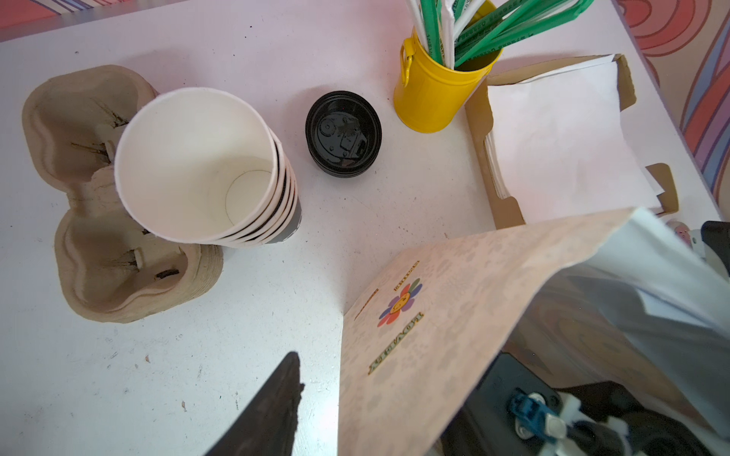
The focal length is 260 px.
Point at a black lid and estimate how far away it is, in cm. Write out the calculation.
Location: (343, 130)
Edge pixels: (307, 140), (380, 127)
Apparent size = √((380 - 307)² + (140 - 127)²) = 74 px
Physical size ≈ 9.0 cm
Distance from the camera = focal length × physical size / apparent size = 260 × 9.0 / 74 = 31.6 cm
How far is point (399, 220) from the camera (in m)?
0.339
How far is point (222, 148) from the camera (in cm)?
20.6
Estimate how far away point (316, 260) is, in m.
0.320
